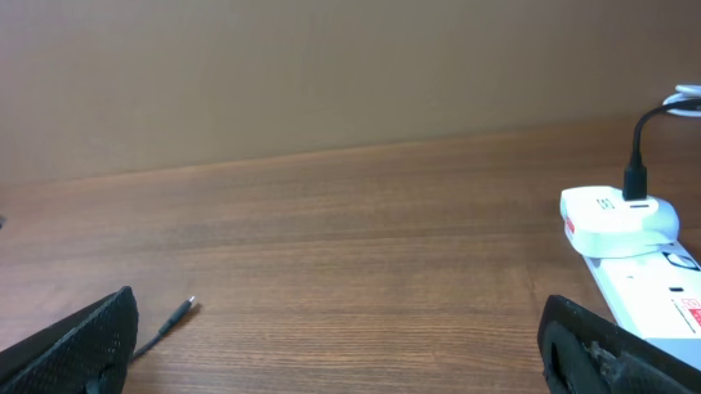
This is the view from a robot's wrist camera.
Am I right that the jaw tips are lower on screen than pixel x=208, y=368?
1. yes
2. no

2

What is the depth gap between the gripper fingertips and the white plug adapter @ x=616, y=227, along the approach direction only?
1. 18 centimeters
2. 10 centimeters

1

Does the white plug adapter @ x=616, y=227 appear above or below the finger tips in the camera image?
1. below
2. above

2

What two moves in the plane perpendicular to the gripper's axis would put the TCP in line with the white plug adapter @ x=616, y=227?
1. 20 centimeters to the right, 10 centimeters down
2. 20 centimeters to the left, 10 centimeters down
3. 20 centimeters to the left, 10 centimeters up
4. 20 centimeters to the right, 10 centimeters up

1

